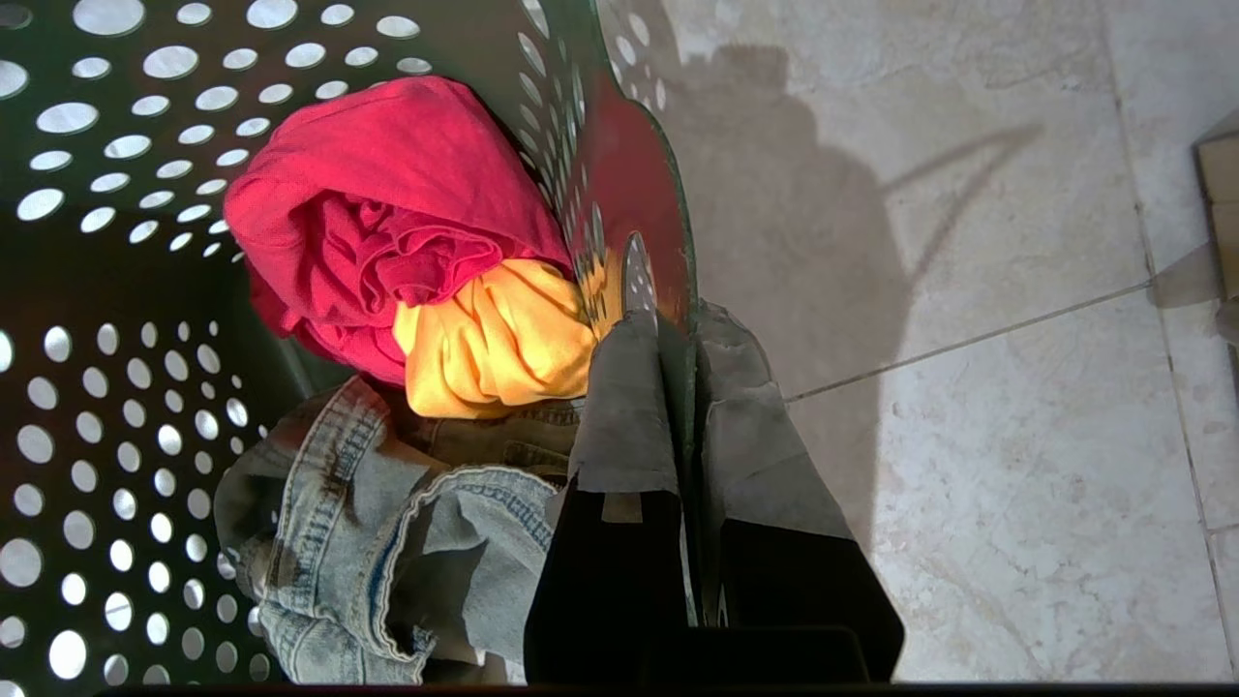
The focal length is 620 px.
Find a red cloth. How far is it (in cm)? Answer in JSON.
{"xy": [410, 228], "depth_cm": 25.7}
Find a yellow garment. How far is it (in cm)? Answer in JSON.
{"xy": [497, 345], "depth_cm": 27.2}
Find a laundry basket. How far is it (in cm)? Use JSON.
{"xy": [152, 85], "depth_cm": 19.8}
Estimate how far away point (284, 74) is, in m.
0.217
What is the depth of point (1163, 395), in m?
0.461
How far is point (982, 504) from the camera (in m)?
0.480
